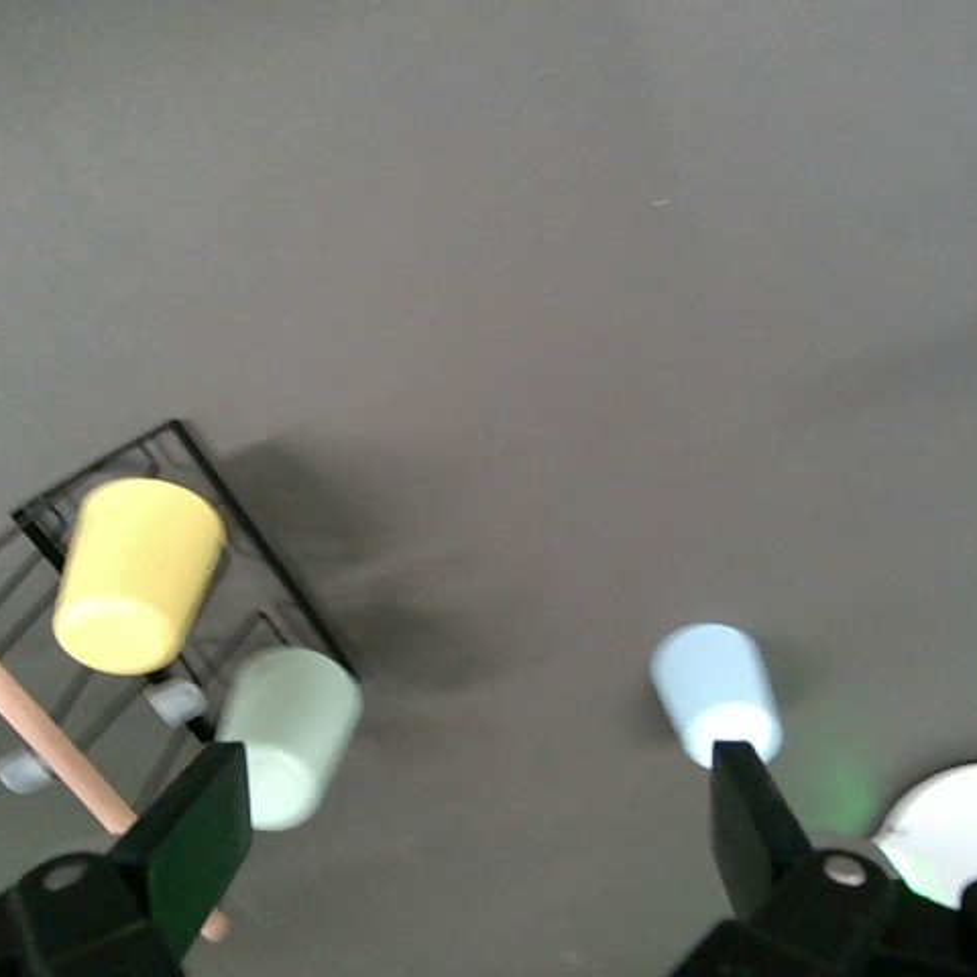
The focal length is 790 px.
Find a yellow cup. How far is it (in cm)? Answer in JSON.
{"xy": [147, 538], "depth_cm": 41.0}
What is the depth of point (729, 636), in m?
0.57
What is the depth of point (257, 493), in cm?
52.5
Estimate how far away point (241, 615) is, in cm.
56.1
